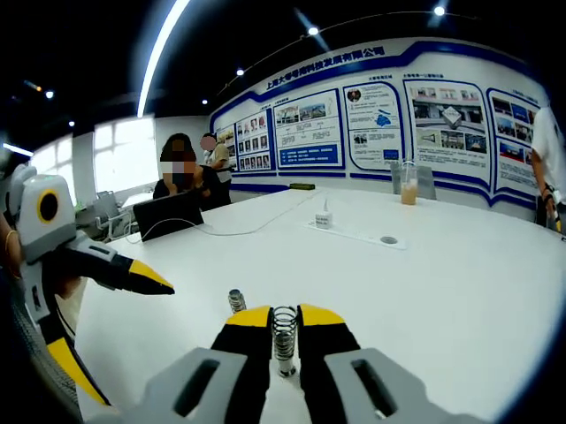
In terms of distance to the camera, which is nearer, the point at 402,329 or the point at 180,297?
the point at 402,329

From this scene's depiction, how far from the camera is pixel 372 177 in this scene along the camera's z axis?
77.48 inches

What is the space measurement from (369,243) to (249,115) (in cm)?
346.8

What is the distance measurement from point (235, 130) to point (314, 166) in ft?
6.832

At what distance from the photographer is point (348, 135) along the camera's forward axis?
1.989m

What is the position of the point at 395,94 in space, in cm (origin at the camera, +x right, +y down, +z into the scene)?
(118.0, -133.2, 141.0)

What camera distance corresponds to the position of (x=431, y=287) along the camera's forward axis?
19.8 cm

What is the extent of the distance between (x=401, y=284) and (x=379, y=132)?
2.024 meters

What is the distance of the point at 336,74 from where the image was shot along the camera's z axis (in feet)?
5.792

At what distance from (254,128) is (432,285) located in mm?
3462

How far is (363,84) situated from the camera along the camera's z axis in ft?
5.276

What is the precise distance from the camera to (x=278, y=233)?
458mm

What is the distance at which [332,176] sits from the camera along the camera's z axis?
2.349 m

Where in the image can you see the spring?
(284, 333)

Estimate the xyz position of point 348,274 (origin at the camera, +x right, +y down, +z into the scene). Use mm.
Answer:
(97, 88, 271)

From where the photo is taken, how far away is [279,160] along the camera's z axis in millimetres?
2896

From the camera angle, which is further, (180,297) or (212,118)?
(212,118)

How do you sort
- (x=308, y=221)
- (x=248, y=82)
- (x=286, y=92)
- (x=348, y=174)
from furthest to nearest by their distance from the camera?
1. (x=248, y=82)
2. (x=286, y=92)
3. (x=348, y=174)
4. (x=308, y=221)
